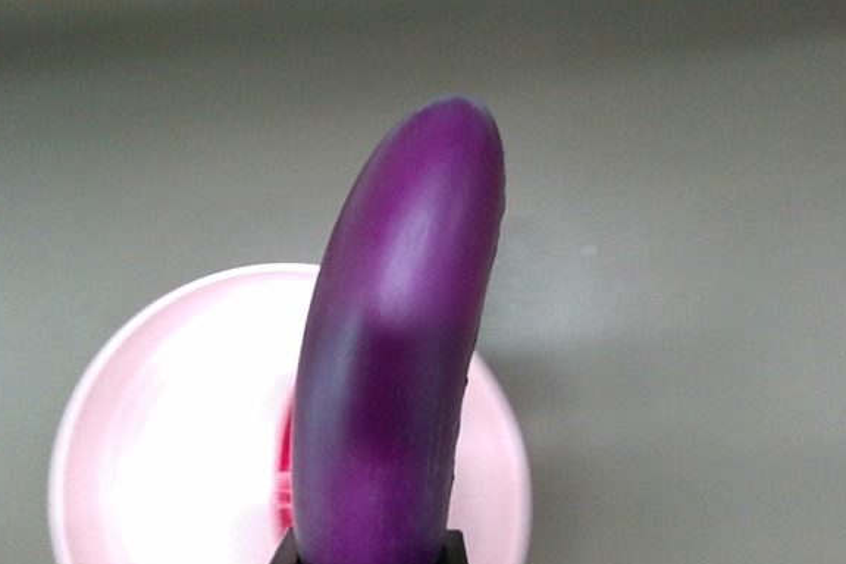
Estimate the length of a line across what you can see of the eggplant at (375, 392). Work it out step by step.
Real size: about 3.2 cm
Edge pixels: (297, 380), (460, 405)
Size in the image = sqrt((460 - 297)^2 + (405 - 380)^2) = 165 px
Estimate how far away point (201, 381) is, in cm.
25.9
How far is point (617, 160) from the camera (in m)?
0.258
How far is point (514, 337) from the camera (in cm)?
26.0
